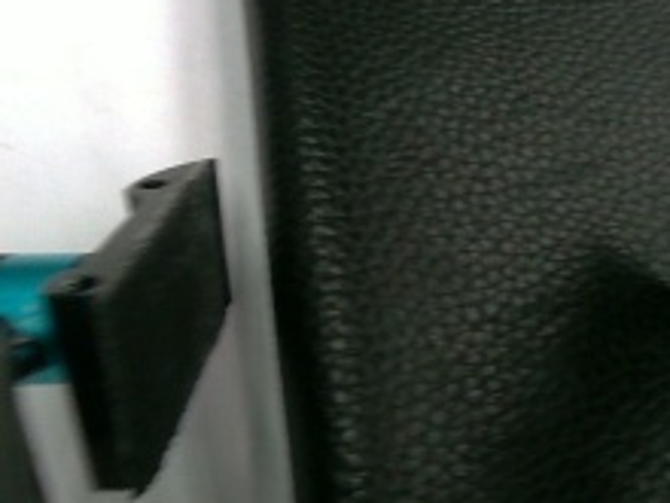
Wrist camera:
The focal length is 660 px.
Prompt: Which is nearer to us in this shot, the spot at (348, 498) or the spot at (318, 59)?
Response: The spot at (348, 498).

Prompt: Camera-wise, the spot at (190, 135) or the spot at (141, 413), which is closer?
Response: The spot at (141, 413).

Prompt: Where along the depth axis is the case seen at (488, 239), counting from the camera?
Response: Approximately 95mm.

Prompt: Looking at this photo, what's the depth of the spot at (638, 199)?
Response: Approximately 101mm.

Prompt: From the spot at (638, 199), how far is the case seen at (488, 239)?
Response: Approximately 27mm.

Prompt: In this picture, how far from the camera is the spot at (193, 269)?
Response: Approximately 92mm.

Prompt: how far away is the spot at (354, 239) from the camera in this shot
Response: Approximately 92mm.

